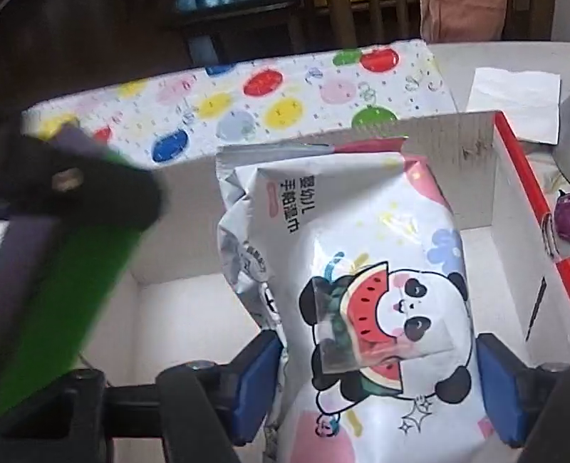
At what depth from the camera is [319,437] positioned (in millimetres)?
130

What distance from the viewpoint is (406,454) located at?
121 millimetres

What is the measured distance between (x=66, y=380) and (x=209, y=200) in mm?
248

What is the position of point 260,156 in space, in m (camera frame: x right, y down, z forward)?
(-0.008, -0.023, 0.162)

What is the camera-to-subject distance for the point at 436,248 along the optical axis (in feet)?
0.486

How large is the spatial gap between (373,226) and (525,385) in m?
0.068

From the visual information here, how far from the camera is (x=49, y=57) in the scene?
8.443 feet

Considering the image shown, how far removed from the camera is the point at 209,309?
0.375 meters

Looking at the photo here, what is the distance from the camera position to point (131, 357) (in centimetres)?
35.5

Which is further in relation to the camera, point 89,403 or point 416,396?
point 416,396

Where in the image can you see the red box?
(563, 254)

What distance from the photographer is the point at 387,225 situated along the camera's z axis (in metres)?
0.155

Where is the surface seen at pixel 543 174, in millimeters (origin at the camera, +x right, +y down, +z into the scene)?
(204, -46, 386)

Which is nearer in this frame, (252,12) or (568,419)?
(568,419)

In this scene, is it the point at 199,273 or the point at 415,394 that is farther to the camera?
the point at 199,273

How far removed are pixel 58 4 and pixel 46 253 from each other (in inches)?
146.11

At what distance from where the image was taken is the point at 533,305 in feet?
0.907

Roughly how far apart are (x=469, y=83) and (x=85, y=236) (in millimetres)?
440
